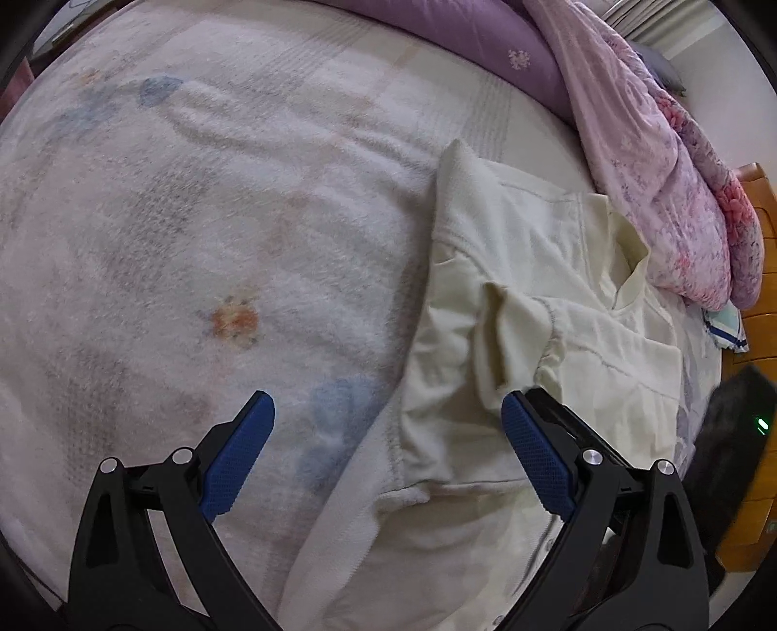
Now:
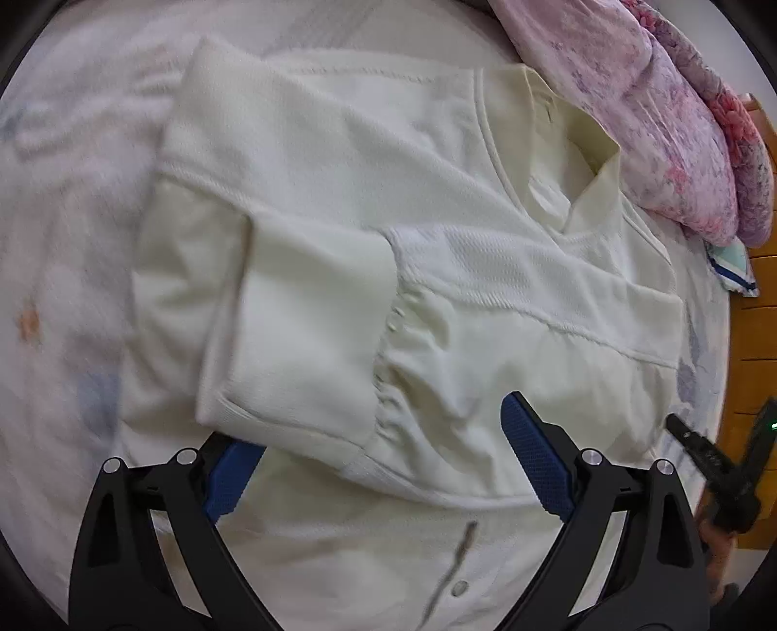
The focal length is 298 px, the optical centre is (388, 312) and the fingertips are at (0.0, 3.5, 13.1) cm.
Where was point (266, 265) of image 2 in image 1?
[508, 317]
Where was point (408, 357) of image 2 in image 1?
[551, 370]
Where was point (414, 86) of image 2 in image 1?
[546, 205]
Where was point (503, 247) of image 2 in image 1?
[587, 313]
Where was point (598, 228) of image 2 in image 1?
[630, 306]
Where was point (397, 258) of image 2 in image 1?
[551, 318]
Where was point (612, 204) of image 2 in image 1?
[639, 291]
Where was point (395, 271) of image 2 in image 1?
[551, 325]
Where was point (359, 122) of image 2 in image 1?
[534, 234]
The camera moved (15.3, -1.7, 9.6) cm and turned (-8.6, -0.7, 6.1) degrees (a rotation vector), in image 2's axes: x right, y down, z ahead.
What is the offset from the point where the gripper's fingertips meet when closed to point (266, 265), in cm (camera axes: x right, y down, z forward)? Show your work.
Same point in image 1: (508, 317)
Lens distortion: too large to triangulate
Estimated depth ≈ 10.8 cm
Right of the camera ≈ -4.8 cm
Down from the camera ≈ -1.8 cm
Offset = (right, down, depth) - fingertips = (-4.8, -1.8, 10.8) - (0.0, 3.5, 13.1) = (-4.8, -5.3, -2.3) cm
Between the fingers? no
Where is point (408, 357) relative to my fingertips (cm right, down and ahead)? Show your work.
Same point in image 1: (551, 370)
Lens distortion: too large to triangulate
Estimated depth ≈ 14.0 cm
Right of the camera = (x - centre x) * depth / focal length = (408 - 388) * 14.0 / 298 = 0.9 cm
Down from the camera = (y - centre y) * depth / focal length = (357 - 312) * 14.0 / 298 = 2.1 cm
Offset = (right, down, depth) - fingertips = (0.9, 2.1, 14.0) - (0.0, 3.5, 13.1) = (0.9, -1.4, 0.9) cm
Between the fingers? maybe
